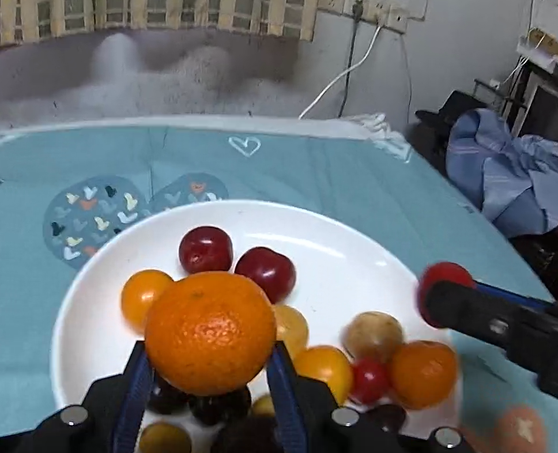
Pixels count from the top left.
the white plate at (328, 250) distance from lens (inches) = 11
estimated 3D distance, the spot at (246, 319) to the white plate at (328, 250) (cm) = 20
